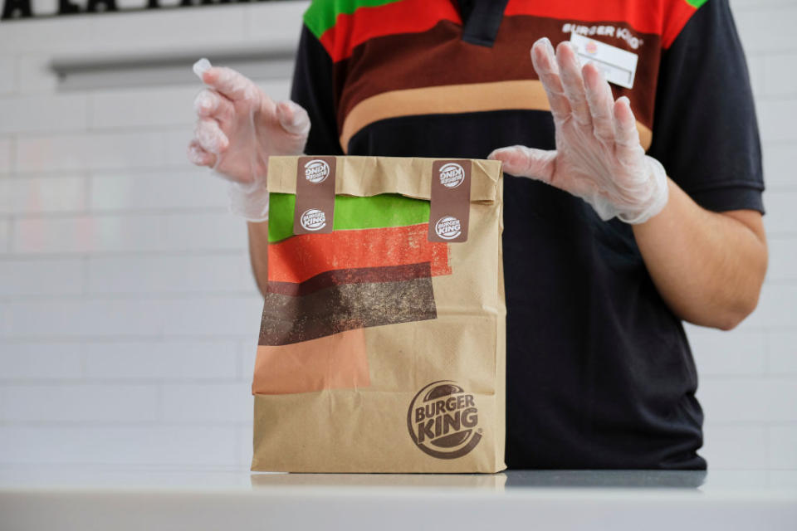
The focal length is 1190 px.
A straight line from the name tag at column 607, row 59 to the brown paper bag at column 381, row 316 would be 0.43 metres long.
The z-distance from the camera to the transparent plastic glove at column 589, row 143 is 1.06 metres.
The straight-line distance between the spot at pixel column 422, row 398 and the spot at pixel column 526, row 390 is 0.31 metres.
The extra depth of the name tag at column 607, row 59 over the spot at pixel column 359, row 354 is 0.28 metres.
The straight-line distance between the transparent plastic glove at column 589, row 143 and the spot at pixel column 359, row 354 is 0.30 metres.
The distance between the camera and the brown paper bag at column 381, row 316 comes out to 0.94 metres.
